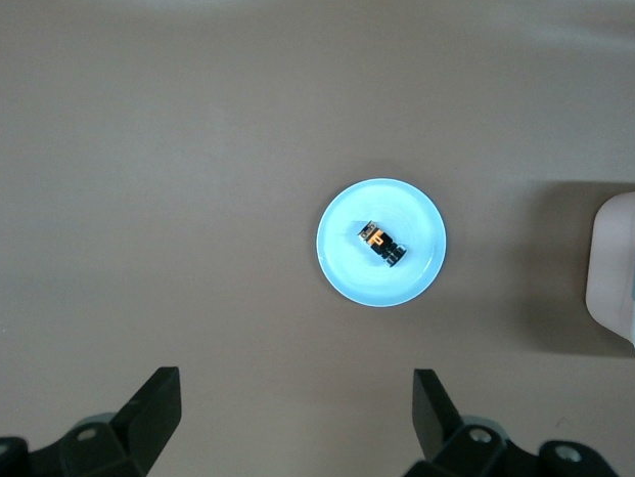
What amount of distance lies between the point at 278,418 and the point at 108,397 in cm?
27.4

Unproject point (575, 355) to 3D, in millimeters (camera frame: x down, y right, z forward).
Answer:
(177, 389, 588)

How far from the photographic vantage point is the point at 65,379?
2.067 feet

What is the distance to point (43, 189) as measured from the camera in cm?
60.6

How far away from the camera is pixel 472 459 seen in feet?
0.308

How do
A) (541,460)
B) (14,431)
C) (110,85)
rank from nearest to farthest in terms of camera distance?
1. (541,460)
2. (110,85)
3. (14,431)

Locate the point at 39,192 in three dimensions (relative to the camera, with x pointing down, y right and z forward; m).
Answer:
(-0.070, -0.426, 0.607)

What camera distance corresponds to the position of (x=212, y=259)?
1.977 feet

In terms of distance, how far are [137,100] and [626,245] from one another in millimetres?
685

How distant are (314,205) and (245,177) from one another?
0.110 metres

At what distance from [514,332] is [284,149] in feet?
1.440

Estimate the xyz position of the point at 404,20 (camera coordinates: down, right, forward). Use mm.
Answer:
(-309, 124, 561)

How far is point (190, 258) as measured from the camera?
604 mm

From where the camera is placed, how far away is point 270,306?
605 mm

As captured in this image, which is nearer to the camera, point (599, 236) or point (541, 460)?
point (541, 460)

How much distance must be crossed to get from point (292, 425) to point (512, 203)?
1.559 ft

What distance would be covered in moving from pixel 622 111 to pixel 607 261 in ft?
0.724

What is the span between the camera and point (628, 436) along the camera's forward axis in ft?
1.953

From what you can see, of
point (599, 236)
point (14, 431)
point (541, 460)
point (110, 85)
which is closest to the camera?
point (541, 460)

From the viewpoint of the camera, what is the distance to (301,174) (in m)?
0.586

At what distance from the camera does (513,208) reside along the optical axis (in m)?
0.575

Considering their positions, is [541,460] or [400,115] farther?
[400,115]
